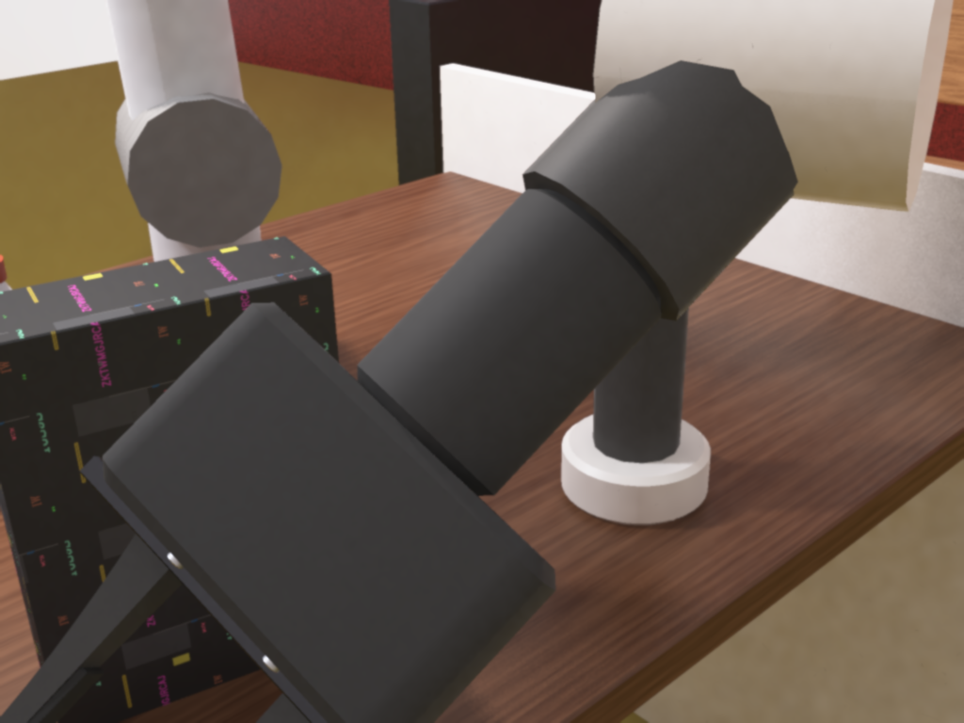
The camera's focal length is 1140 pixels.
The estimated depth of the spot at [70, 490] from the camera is 19.6 inches.
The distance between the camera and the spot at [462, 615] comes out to 9.9 inches.
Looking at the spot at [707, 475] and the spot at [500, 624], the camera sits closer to the spot at [500, 624].
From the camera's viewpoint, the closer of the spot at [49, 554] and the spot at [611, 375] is the spot at [49, 554].
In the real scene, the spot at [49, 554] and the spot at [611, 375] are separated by 13.1 inches, point to point.
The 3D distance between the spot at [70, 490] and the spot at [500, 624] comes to 12.0 inches.
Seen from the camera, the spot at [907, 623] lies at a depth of 42.9 inches.
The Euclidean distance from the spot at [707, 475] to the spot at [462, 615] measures 19.2 inches.
